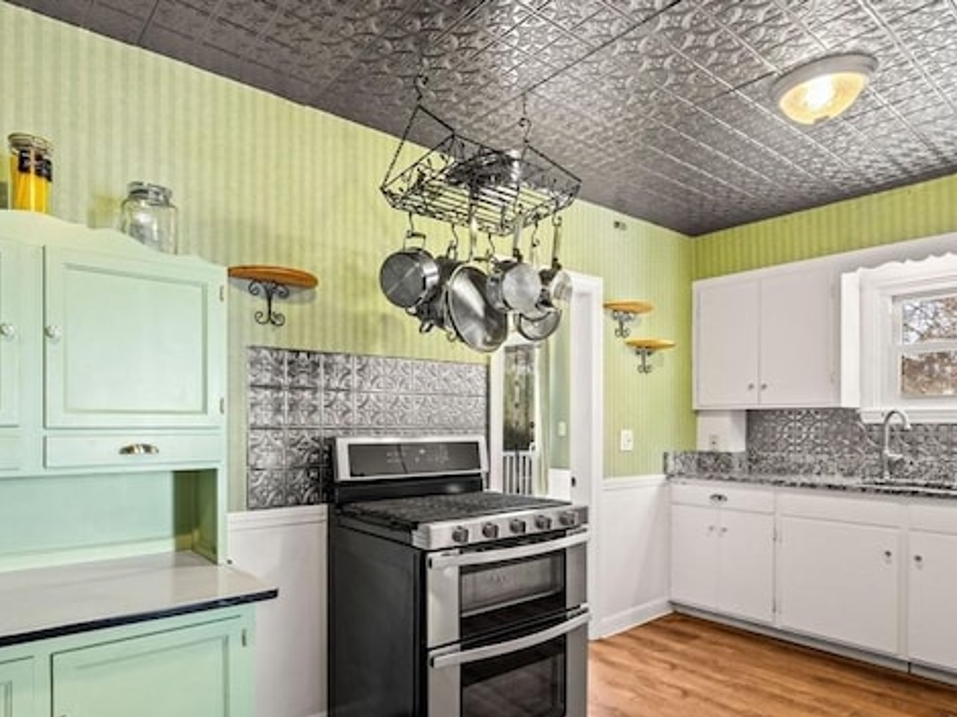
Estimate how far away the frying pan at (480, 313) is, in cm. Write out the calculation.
Opposite edges: (454, 268), (496, 350)
Real size ≈ 38.2 cm
Apparent size = sqrt((496 - 454)^2 + (350 - 268)^2) = 92 px
Focal length ≈ 620 px
Distance = focal length * real size / apparent size = 620 * 38.2 / 92 = 257.4 cm
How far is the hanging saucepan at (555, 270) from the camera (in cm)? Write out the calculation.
Opposite edges: (552, 219), (560, 308)
Real size ≈ 36.8 cm
Apparent size = sqrt((560 - 552)^2 + (308 - 219)^2) = 89 px
Distance = focal length * real size / apparent size = 620 * 36.8 / 89 = 256.4 cm
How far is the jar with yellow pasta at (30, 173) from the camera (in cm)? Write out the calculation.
Opposite edges: (28, 133), (31, 212)
Real size ≈ 22.4 cm
Apparent size = sqrt((31 - 28)^2 + (212 - 133)^2) = 79 px
Distance = focal length * real size / apparent size = 620 * 22.4 / 79 = 175.8 cm
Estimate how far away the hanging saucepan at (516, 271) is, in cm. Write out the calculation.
Opposite edges: (518, 223), (514, 314)
Real size ≈ 36.3 cm
Apparent size = sqrt((518 - 514)^2 + (314 - 223)^2) = 91 px
Distance = focal length * real size / apparent size = 620 * 36.3 / 91 = 247.3 cm
